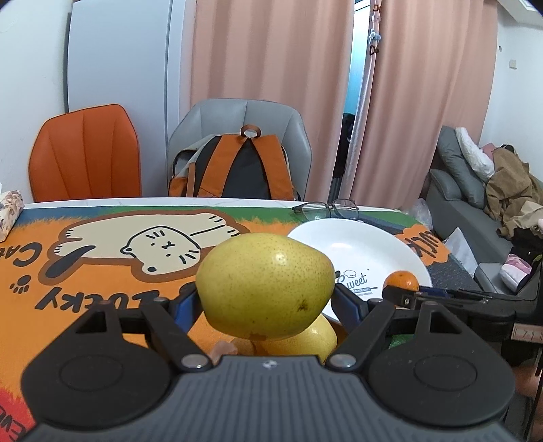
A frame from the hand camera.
In terms of distance from the camera, does the mandarin near (402,281) exceed the backpack near (238,163)? Format: JSON

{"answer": false}

What's the distance between the spot at pixel (141,222) and the mandarin near (402,281) in centimetres? Format: JSON

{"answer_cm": 39.2}

Could you estimate how far the sofa near (475,204) is from the camera in centimetres? Format: JSON

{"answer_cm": 144.9}

please estimate depth for the white plate near (359,244)
(Unit: centimetres) Format: JSON

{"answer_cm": 36.6}

